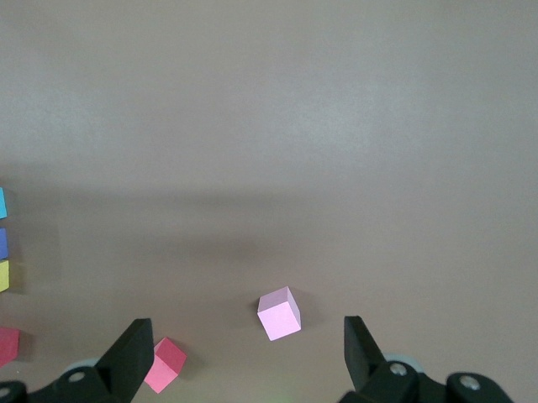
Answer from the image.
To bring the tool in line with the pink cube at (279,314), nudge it right.
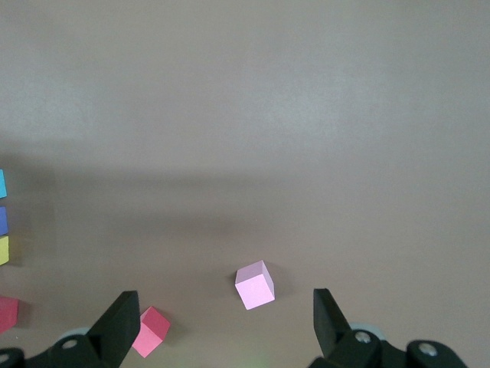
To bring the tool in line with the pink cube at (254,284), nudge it right.
